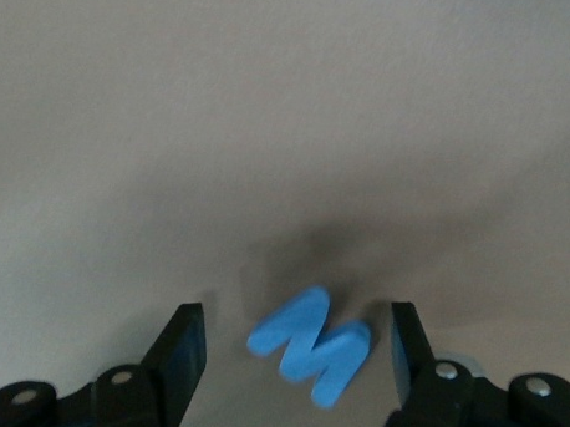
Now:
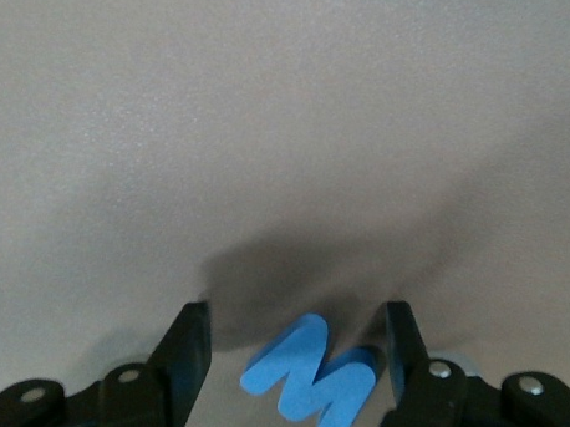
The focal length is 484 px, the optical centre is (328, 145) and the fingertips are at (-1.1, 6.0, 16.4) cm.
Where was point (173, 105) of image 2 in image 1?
[202, 93]
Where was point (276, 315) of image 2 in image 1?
[283, 285]
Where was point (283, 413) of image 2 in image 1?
[283, 375]
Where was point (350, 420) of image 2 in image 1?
[344, 383]
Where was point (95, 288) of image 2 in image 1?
[121, 274]
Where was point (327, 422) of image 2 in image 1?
[323, 384]
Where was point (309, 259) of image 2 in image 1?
[318, 238]
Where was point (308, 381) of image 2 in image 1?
[307, 347]
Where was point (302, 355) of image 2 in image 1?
[304, 326]
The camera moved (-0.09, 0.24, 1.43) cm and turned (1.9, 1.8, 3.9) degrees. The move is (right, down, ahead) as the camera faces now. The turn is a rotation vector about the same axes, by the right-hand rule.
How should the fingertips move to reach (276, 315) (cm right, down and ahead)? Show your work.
Same point in image 1: (283, 285)
Lens distortion: small
Without the rotation = (283, 285) rotated by (-1.9, -1.8, -3.9) degrees = (277, 306)
Disparity in y = 306 − 315 = -9 px, too small to triangulate
Depth by eye ≈ 15.6 cm
Right of the camera = (x − centre x) × depth ÷ focal length = (276 − 328) × 15.6 ÷ 484 = -1.7 cm
Down from the camera = (y − centre y) × depth ÷ focal length = (315 − 145) × 15.6 ÷ 484 = 5.5 cm
Offset = (right, down, depth) − fingertips = (-1.7, 5.5, 15.6) − (-1.1, 6.0, 16.4) = (-0.6, -0.5, -0.8) cm
If I closed now, would that point be between the fingertips? yes
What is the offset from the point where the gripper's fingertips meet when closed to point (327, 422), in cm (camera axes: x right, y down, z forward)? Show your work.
Same point in image 1: (323, 384)
Lens distortion: small
Without the rotation = (323, 384) rotated by (-1.9, -1.8, -3.9) degrees = (325, 405)
Disparity in y = 405 − 422 = -17 px
Pixels from centre = 405 − 145 = 260 px
Depth = (focal length × move down − pixels from centre × move ahead) ÷ disparity = (484 × 0.24 − 260 × 1.43) ÷ (-17) = (116.16 − 371.8) ÷ (-17) = -255.64 ÷ (-17) = 15.0 cm
Right of the camera ≈ 0.0 cm
Down from the camera ≈ 8.7 cm
Offset = (right, down, depth) − fingertips = (0.0, 8.7, 15.0) − (-1.1, 6.0, 16.4) = (1.1, 2.7, -1.4) cm
If I closed now, would that point be between the fingertips? no
